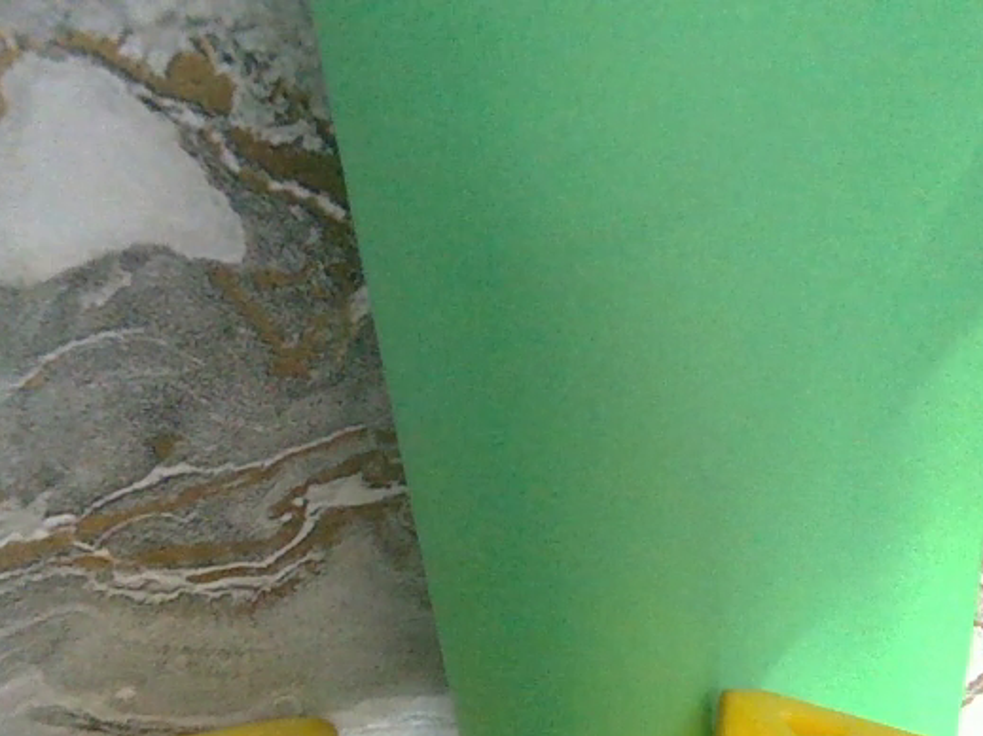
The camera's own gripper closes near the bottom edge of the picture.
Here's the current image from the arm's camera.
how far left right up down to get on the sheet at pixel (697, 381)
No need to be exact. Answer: Right 2 cm, up 4 cm
